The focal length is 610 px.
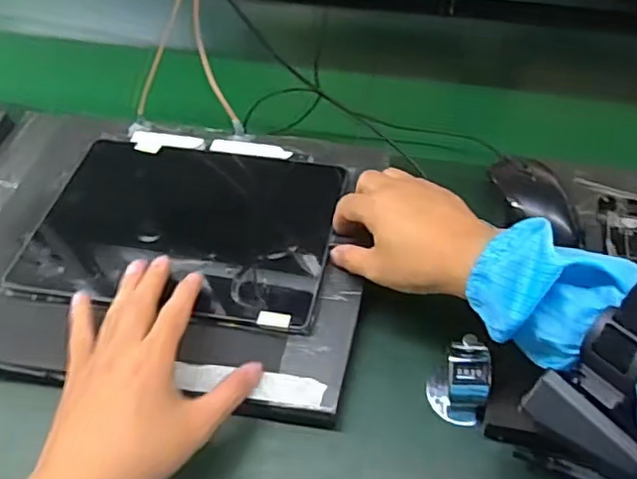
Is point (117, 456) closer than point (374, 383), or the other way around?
point (117, 456)

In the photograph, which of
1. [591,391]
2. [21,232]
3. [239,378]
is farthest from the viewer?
[21,232]

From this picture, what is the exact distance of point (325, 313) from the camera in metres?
0.497

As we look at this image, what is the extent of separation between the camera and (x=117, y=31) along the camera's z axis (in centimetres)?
108.5

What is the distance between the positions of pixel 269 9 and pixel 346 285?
1.798 feet

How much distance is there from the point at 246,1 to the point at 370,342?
609mm

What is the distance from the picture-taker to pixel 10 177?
613 millimetres

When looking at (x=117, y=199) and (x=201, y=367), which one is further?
(x=117, y=199)

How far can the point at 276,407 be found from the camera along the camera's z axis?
1.512 feet

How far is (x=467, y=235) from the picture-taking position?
41.6 cm

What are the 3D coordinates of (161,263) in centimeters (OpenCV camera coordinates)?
(-12.0, 1.6, 50.1)

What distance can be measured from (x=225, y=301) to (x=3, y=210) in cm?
24.8

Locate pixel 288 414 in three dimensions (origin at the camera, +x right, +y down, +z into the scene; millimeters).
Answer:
(-18, 122, 461)

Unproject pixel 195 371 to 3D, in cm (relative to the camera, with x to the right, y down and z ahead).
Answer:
(-8.8, 9.5, 48.2)

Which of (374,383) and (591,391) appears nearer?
(591,391)

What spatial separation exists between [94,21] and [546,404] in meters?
1.000

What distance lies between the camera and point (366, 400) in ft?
1.588

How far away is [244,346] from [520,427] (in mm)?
207

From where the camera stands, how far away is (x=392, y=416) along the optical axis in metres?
0.473

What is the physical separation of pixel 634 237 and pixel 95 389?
0.431 m

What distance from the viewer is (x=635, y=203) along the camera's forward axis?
52.2 cm

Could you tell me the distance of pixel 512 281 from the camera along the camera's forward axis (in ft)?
1.200

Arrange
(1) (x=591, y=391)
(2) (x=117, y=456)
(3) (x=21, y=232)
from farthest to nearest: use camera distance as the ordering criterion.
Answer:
(3) (x=21, y=232) > (2) (x=117, y=456) > (1) (x=591, y=391)
